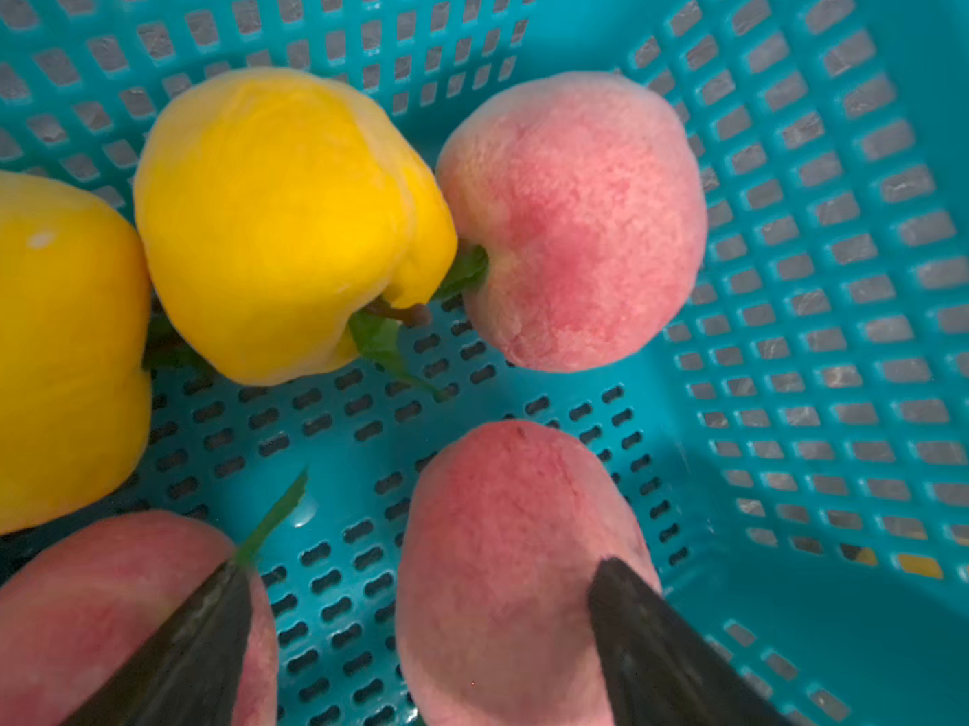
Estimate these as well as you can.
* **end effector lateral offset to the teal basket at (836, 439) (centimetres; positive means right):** +12.3
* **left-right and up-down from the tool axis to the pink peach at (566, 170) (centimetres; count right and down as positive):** +3.4, -6.9
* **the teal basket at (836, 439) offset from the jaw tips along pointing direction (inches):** 1.7
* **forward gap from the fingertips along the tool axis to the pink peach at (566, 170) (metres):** 0.045
